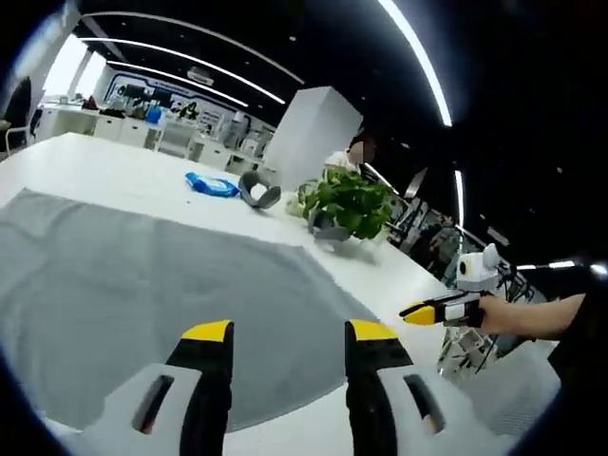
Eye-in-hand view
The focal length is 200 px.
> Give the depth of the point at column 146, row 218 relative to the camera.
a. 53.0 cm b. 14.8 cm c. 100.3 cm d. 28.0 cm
d.
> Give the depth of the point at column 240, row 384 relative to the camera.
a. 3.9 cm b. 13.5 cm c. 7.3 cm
b.
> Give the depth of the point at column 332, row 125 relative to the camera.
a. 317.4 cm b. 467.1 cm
a.
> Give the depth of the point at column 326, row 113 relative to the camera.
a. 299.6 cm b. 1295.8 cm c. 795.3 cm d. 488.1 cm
a.
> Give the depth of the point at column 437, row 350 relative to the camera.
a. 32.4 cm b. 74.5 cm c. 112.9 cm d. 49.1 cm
a.
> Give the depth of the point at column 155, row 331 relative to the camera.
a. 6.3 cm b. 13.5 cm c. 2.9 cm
b.
